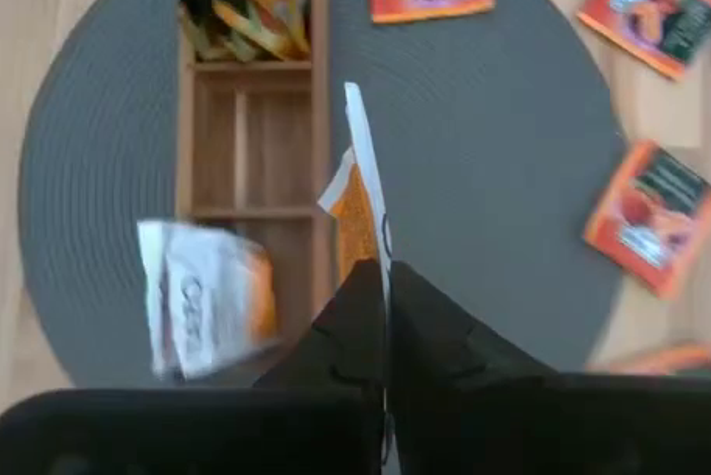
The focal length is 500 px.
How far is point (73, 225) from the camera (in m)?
0.302
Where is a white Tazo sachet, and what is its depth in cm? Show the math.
Pixel: (209, 295)
Opposite edges: (202, 228), (216, 369)
Size in pixels = √((216 - 202)² + (369 - 228)²) = 142 px
Actual size ≈ 6.4 cm
Distance from the camera = focal length × actual size / size in pixels = 500 × 6.4 / 142 = 22.5 cm
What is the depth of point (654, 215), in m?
0.296
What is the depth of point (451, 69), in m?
0.313
